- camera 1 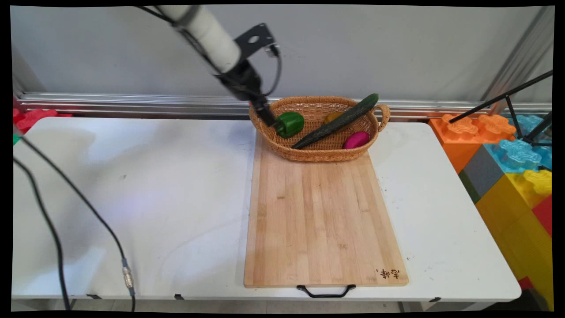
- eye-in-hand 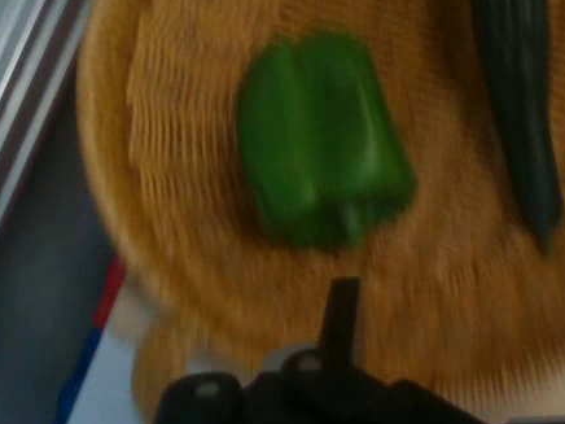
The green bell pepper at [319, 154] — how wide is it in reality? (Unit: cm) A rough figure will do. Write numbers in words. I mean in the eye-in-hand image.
Six centimetres.
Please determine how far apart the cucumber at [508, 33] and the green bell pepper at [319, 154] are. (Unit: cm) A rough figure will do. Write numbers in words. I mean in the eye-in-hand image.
Nine centimetres.
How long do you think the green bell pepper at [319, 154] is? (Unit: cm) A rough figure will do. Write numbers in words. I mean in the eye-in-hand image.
Nine centimetres.
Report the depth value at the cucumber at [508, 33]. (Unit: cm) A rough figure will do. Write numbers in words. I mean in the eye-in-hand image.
Thirty-three centimetres.
